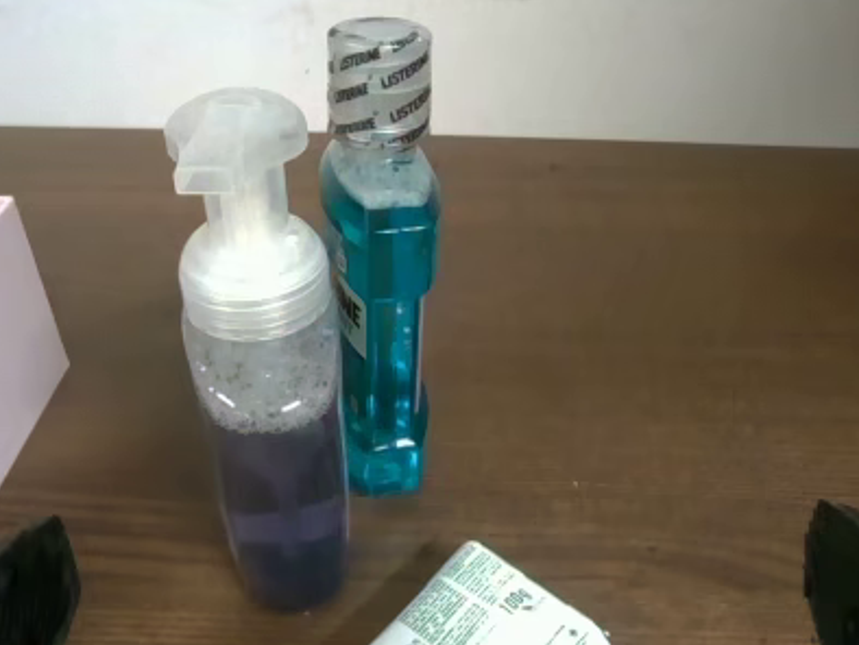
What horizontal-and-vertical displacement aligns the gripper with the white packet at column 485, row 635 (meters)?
0.021 m to the right and 0.105 m down.

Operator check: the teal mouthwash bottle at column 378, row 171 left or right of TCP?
Left.

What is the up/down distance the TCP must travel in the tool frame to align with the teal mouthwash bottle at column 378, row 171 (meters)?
0.017 m up.

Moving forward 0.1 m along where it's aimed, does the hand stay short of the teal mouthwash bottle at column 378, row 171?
Yes.

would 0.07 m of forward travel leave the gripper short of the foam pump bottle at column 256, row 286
Yes.

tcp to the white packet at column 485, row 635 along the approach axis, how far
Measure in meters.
Around 0.075 m.

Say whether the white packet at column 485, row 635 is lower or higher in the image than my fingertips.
Lower.

